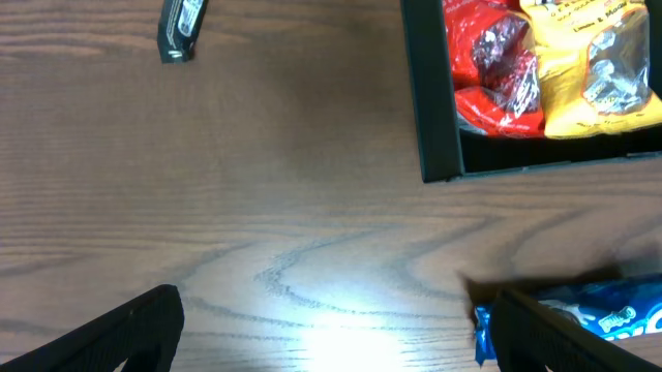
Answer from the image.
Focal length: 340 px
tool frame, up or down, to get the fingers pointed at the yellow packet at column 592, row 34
up
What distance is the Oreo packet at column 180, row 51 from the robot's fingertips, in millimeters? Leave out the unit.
273
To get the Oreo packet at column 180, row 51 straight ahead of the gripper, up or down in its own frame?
up
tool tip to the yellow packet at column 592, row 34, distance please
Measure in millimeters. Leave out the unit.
275
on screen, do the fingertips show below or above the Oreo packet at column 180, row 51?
below
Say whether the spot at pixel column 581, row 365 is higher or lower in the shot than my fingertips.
lower
